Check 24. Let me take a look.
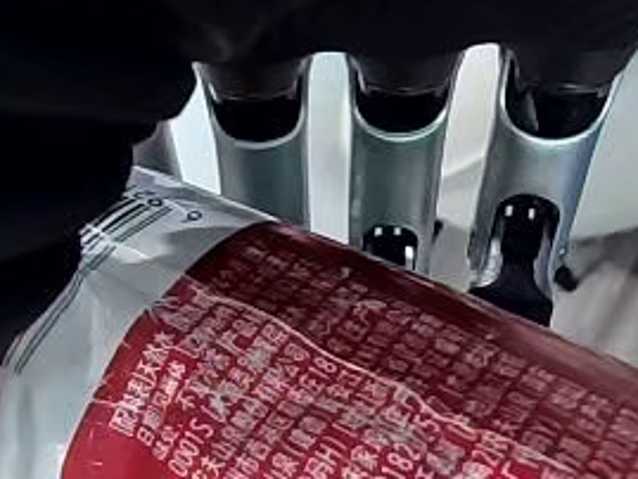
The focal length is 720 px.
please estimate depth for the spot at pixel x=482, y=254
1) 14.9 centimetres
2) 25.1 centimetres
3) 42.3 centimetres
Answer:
1) 14.9 centimetres
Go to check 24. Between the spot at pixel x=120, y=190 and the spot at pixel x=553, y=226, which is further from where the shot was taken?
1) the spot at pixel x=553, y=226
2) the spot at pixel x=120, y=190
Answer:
1) the spot at pixel x=553, y=226
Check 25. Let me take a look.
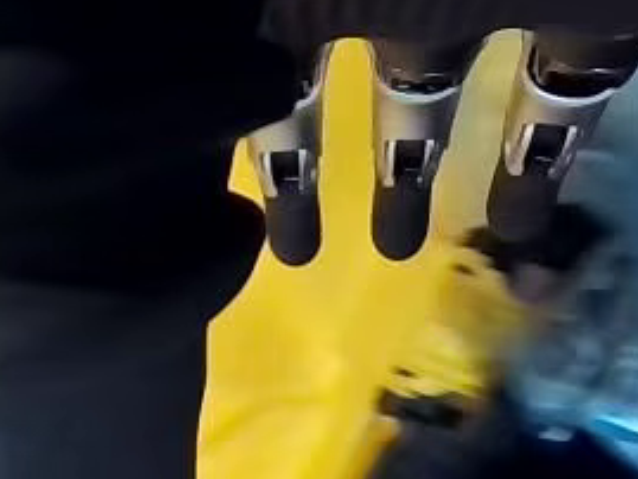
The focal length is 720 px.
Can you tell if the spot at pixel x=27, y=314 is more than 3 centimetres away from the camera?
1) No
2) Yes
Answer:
2) Yes
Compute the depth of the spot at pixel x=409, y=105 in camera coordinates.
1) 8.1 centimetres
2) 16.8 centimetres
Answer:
2) 16.8 centimetres
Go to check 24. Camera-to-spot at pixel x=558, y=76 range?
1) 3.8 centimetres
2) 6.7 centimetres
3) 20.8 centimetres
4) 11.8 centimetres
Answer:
4) 11.8 centimetres
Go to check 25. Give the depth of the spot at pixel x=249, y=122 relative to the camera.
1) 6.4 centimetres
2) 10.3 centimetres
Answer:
1) 6.4 centimetres
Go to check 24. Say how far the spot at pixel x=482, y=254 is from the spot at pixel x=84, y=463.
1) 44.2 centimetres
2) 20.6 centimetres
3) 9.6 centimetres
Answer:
3) 9.6 centimetres
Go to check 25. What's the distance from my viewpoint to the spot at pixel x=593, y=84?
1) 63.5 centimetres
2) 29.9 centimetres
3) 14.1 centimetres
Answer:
3) 14.1 centimetres
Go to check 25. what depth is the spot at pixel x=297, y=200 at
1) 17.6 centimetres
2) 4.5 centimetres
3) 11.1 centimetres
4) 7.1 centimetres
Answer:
1) 17.6 centimetres
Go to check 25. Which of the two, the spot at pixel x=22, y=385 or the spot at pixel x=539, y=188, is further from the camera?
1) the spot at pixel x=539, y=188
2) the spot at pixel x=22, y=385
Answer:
1) the spot at pixel x=539, y=188
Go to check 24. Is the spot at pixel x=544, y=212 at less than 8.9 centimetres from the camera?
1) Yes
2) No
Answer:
2) No
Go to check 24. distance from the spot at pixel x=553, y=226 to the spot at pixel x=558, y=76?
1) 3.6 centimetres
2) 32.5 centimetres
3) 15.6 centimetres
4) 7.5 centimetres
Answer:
1) 3.6 centimetres
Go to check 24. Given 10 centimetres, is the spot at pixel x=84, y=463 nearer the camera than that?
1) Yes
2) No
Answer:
1) Yes
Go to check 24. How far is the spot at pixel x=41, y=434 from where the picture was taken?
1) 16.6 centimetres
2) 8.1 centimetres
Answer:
2) 8.1 centimetres
